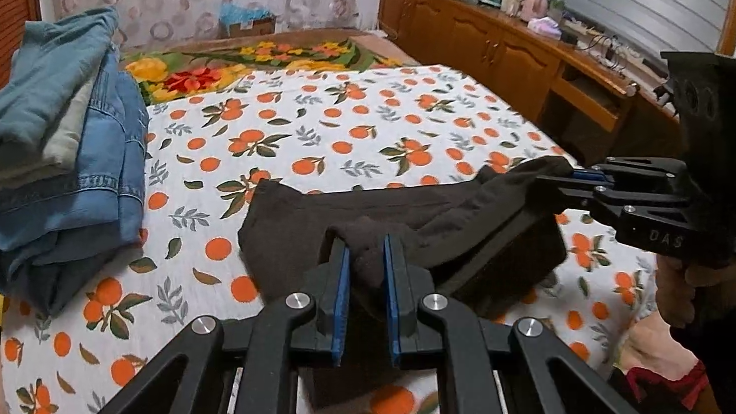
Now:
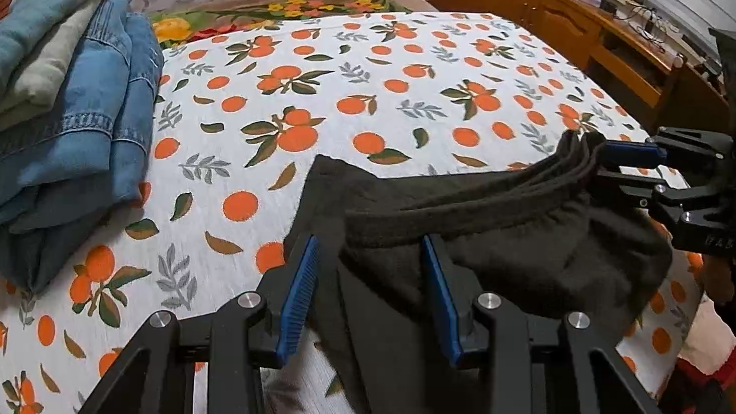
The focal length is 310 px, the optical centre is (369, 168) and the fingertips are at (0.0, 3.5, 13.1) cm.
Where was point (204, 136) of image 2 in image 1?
[187, 191]
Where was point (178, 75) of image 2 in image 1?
[162, 134]
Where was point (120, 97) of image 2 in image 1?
[121, 159]
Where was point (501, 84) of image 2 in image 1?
[435, 139]
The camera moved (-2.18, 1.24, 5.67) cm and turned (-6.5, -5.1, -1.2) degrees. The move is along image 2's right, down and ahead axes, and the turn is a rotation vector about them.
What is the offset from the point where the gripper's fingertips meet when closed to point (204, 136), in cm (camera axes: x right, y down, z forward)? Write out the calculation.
Same point in image 1: (187, 191)
Lens distortion: too large to triangulate
Depth by eye ≈ 19.4 cm
Right of the camera ≈ -11.5 cm
Down from the camera ≈ -2.2 cm
Offset = (right, down, depth) - fingertips = (-11.5, -2.2, 19.4) - (0.0, 3.5, 13.1) = (-11.5, -5.7, 6.3) cm
Between the fingers? no
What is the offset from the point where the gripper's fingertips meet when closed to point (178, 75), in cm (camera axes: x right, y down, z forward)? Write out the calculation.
Same point in image 1: (162, 134)
Lens distortion: too large to triangulate
Depth by eye ≈ 24.2 cm
Right of the camera ≈ -18.0 cm
Down from the camera ≈ -8.7 cm
Offset = (right, down, depth) - fingertips = (-18.0, -8.7, 24.2) - (0.0, 3.5, 13.1) = (-18.0, -12.2, 11.1) cm
Between the fingers? no
